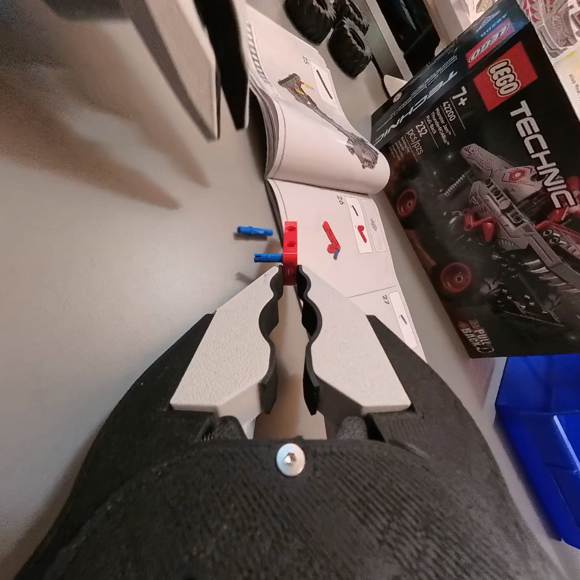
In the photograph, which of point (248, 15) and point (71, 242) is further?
point (248, 15)

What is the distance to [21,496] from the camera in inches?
3.11

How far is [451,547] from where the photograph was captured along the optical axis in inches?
1.55

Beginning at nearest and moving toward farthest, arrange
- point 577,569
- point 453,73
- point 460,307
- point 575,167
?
point 575,167, point 453,73, point 460,307, point 577,569

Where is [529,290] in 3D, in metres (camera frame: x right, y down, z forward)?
(0.222, 0.000, 0.225)

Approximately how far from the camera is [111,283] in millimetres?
109

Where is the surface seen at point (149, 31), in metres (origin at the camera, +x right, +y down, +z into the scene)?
(-0.045, -0.084, 0.079)

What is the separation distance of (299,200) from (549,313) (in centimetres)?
24.9

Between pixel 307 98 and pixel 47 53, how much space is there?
0.190 meters

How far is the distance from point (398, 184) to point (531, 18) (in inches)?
8.53

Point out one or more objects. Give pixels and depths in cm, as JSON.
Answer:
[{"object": "red beam", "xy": [289, 250], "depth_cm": 13.3}]

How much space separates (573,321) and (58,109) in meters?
0.387

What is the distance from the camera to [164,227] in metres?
0.128

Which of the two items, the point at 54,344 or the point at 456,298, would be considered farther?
the point at 456,298

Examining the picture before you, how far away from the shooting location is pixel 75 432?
0.295 feet

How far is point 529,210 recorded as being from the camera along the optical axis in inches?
8.07

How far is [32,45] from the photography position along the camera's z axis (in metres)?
0.116

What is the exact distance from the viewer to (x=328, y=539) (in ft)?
0.132
